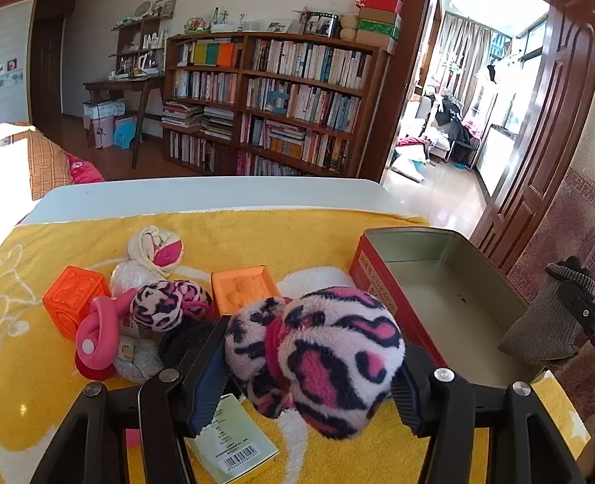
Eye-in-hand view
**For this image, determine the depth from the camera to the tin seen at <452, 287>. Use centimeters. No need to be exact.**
35 centimeters, roughly.

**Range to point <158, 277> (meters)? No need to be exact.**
Maybe 0.25 meters.

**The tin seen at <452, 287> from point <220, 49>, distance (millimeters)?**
approx 1992 millimeters

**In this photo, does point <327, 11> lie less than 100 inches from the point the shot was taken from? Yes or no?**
Yes.

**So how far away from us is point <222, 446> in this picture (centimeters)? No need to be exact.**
Approximately 13 centimeters.

